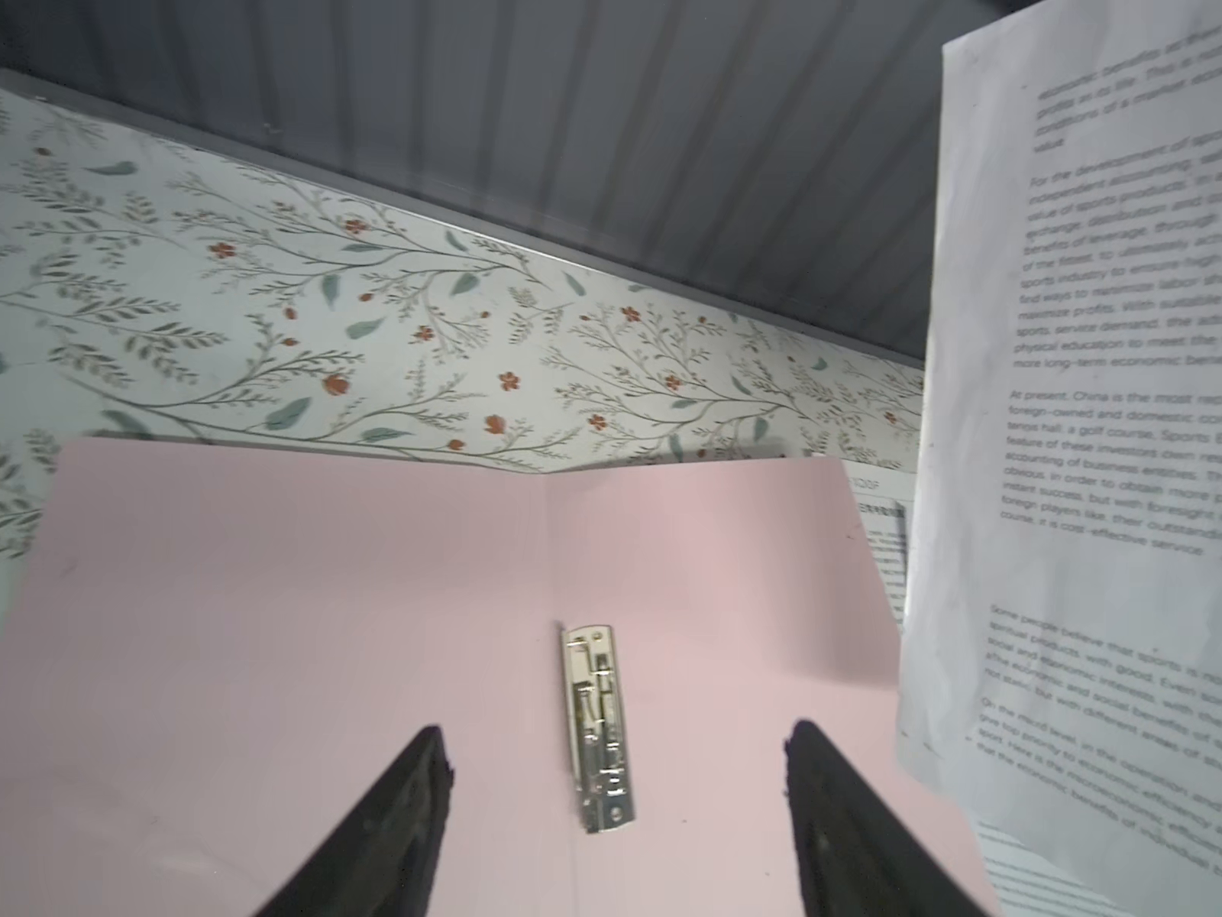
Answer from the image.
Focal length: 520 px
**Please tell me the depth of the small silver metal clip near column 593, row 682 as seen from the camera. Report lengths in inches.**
12.1 inches.

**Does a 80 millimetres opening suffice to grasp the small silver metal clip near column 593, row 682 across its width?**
Yes.

